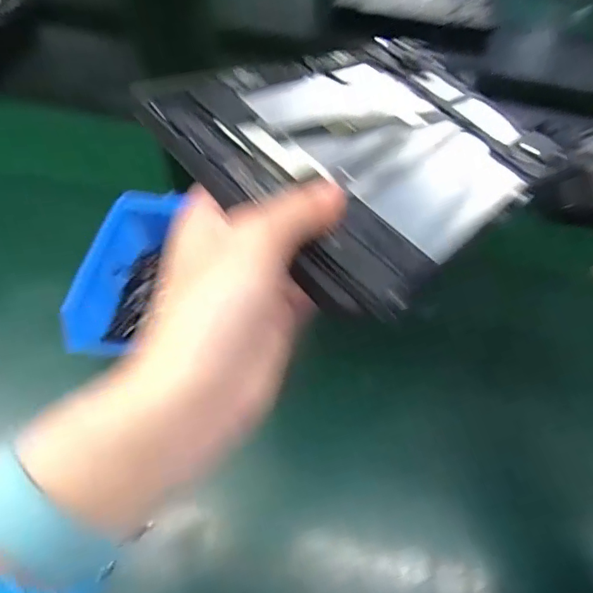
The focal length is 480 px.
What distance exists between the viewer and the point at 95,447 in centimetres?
14.5

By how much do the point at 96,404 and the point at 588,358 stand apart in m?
0.384

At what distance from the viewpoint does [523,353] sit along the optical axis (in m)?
0.425

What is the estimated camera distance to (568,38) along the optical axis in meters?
0.919

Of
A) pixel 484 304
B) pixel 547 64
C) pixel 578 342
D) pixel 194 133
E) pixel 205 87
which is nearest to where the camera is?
pixel 194 133

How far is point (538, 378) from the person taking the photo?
1.360ft

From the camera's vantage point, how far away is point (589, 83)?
91.9cm

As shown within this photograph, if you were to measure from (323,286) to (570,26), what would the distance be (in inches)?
40.86

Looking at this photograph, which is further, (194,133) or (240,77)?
(240,77)

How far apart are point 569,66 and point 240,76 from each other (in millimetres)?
970

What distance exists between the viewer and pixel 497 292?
43.7 centimetres

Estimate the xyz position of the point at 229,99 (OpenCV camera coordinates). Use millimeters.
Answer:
(-33, -98, 238)

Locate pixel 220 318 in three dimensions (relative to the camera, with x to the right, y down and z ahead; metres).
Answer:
(-0.023, 0.007, 0.151)

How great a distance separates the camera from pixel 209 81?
24.0 cm

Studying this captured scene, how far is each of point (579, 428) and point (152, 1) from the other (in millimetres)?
1141

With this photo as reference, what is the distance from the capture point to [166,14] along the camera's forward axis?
3.457 feet

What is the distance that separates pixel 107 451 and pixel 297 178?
13.5cm

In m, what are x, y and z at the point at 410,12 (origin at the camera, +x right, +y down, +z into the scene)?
(0.175, -0.433, 0.711)

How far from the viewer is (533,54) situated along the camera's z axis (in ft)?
3.234

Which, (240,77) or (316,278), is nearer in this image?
(316,278)

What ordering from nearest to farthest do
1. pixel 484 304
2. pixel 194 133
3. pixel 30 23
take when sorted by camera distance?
pixel 194 133 → pixel 484 304 → pixel 30 23

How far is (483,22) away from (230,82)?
61.1 centimetres

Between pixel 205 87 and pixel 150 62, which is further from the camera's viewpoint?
pixel 150 62
